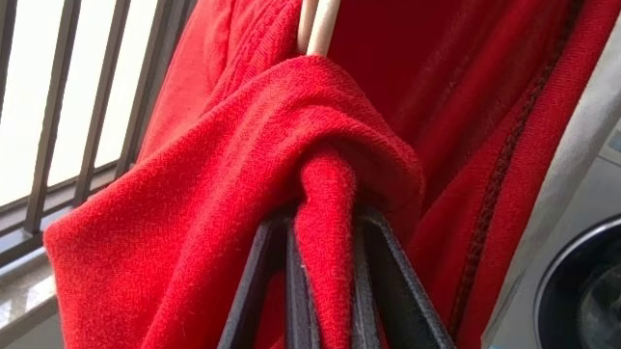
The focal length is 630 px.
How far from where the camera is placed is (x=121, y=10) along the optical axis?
3.518 ft

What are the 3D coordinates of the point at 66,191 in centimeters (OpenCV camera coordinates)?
(-47.3, 3.3, 118.1)

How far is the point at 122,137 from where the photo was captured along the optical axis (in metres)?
1.292

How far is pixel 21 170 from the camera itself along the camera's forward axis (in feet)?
3.353

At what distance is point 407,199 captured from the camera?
12.7cm

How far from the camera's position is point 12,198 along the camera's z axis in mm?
1039

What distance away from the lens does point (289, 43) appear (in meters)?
0.135

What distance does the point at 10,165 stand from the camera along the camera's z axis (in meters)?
0.991

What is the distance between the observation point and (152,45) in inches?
47.75

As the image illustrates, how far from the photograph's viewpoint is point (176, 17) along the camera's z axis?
122.7 centimetres
